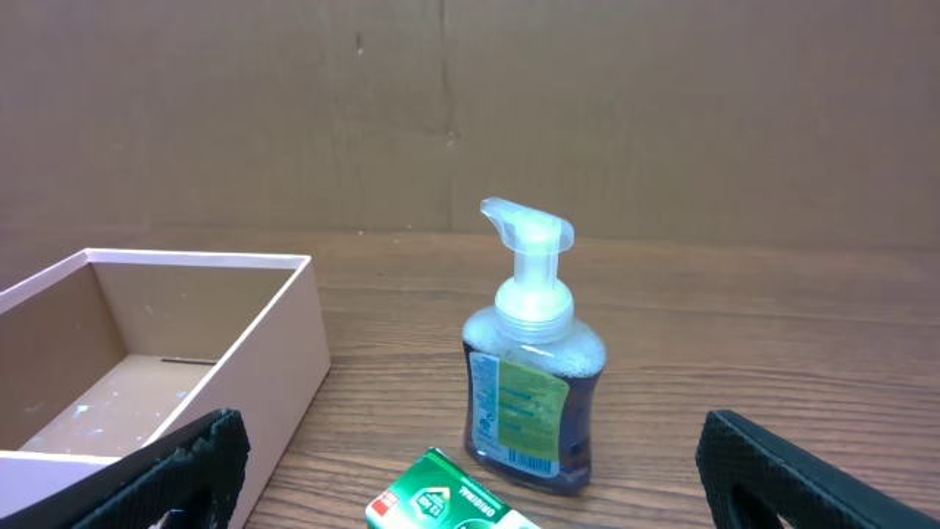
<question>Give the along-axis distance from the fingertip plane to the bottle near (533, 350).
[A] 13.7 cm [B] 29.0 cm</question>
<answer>A</answer>
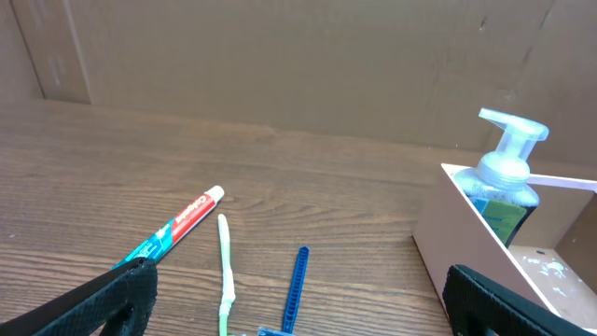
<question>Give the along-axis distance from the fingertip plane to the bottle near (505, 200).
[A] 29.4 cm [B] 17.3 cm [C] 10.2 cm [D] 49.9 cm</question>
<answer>B</answer>
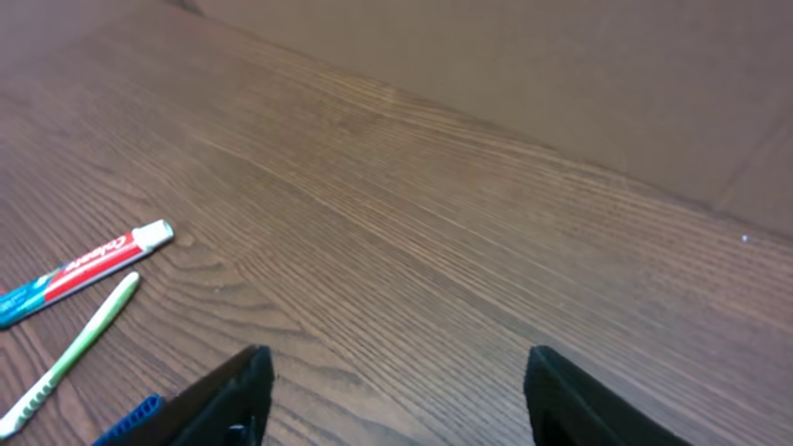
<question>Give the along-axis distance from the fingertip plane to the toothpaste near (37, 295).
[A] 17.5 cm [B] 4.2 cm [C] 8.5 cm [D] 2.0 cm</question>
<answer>A</answer>
